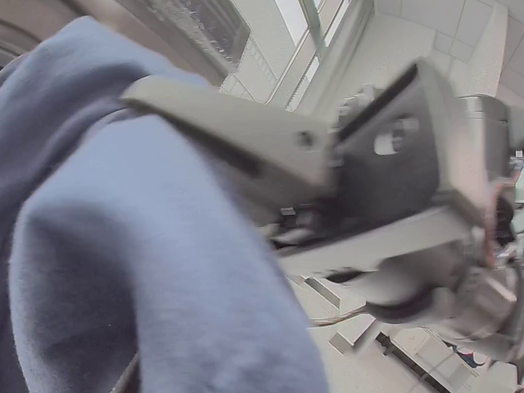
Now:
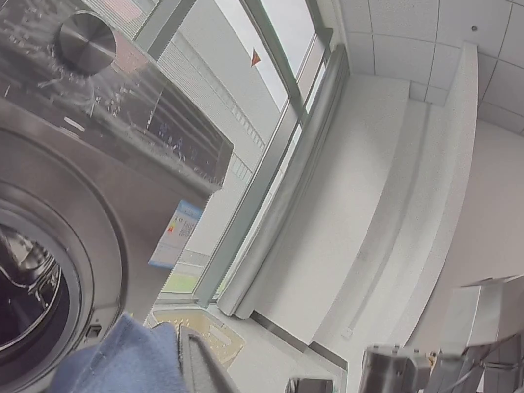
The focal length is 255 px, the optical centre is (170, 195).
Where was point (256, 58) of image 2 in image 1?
out of view
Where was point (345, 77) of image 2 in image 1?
[368, 15]
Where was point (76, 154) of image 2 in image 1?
[91, 2]
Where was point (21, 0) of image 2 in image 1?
out of view
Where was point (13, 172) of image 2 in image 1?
[25, 16]
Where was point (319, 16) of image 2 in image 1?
out of view
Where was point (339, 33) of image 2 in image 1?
out of view
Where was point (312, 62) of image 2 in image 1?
out of view
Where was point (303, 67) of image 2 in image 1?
out of view
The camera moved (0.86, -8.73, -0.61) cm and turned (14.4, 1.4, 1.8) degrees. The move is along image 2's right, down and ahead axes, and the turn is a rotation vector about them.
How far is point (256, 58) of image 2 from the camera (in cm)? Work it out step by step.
Same point in image 1: out of view, so can't triangulate
Depth by eye ≈ 160.3 cm
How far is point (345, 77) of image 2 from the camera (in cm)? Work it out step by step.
Same point in image 1: (368, 15)
Lens distortion: too large to triangulate
Depth by eye ≈ 230.0 cm
